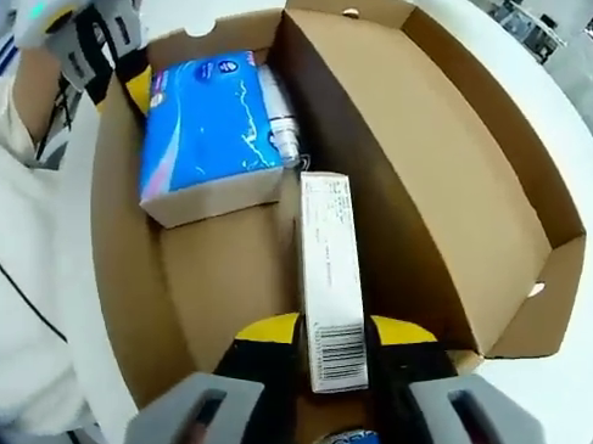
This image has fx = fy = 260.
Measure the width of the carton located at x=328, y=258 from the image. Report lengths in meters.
The carton located at x=328, y=258 is approximately 0.030 meters in width.

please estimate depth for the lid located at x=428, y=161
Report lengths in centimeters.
From the viewpoint of this photo, the lid located at x=428, y=161 is 13.5 centimeters away.

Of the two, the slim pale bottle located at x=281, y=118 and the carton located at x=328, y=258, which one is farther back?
Of the slim pale bottle located at x=281, y=118 and the carton located at x=328, y=258, the camera is farther from the slim pale bottle.

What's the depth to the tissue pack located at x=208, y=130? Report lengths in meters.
The distance from the camera to the tissue pack located at x=208, y=130 is 0.153 meters.

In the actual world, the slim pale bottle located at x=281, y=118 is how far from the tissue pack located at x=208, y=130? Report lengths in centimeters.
The slim pale bottle located at x=281, y=118 and the tissue pack located at x=208, y=130 are 6.5 centimeters apart.

